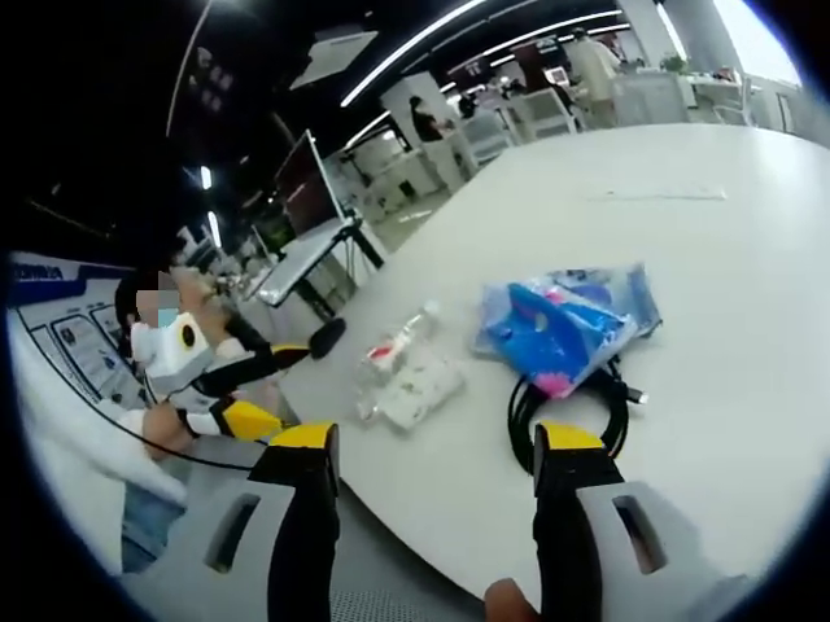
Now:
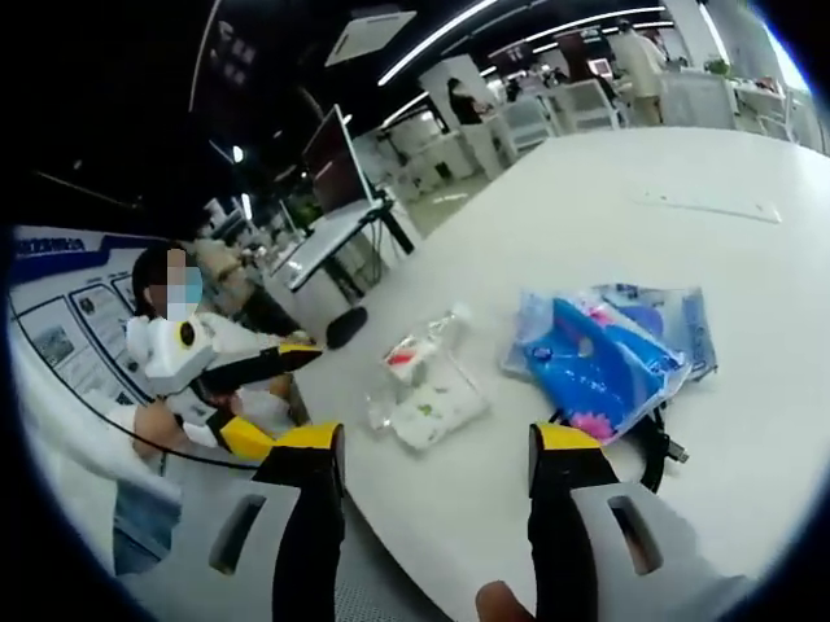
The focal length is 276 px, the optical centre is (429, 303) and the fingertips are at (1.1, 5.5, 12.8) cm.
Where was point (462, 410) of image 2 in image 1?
[440, 386]
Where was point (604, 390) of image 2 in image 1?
[562, 355]
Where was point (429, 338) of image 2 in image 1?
[405, 332]
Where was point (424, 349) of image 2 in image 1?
[401, 341]
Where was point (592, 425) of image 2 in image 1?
[554, 382]
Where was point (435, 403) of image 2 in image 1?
[415, 381]
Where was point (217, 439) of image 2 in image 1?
[219, 427]
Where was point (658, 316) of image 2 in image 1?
[605, 291]
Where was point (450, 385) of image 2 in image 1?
[427, 363]
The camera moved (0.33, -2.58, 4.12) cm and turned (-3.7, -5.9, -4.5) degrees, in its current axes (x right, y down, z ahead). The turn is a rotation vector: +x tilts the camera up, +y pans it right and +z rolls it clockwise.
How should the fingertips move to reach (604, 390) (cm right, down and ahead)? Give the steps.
In image 1: (562, 355)
Lens distortion: too large to triangulate
Estimated depth ≈ 16.8 cm
Right of the camera ≈ 13.1 cm
Down from the camera ≈ 6.6 cm
Offset = (right, down, depth) - fingertips = (13.1, 6.6, 16.8) - (1.1, 5.5, 12.8) = (12.0, 1.1, 4.0) cm
Is that point where the fingertips would close? no
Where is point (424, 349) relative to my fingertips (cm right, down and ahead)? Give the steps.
In image 1: (401, 341)
Lens distortion: small
With the camera's turn undone = (401, 341) rotated by (3.7, 5.9, 4.5) degrees = (427, 322)
Parallax in y = 322 - 349 = -27 px
Pixels from centre = 322 - 303 = 19 px
Depth = (focal length * move down - pixels from centre * move ahead) / parallax = (276 * (-2.58) - 19 * 4.12) / (-27) = (-712.08 - 78.28) / (-27) = -790.36 / (-27) = 29.3 cm
Right of the camera = (x - centre x) * depth / focal length = (424 - 429) * 29.3 / 276 = -0.5 cm
Down from the camera = (y - centre y) * depth / focal length = (349 - 303) * 29.3 / 276 = 4.9 cm
Offset = (right, down, depth) - fingertips = (-0.5, 4.9, 29.3) - (1.1, 5.5, 12.8) = (-1.6, -0.6, 16.5) cm
Is that point where the fingertips would close? no
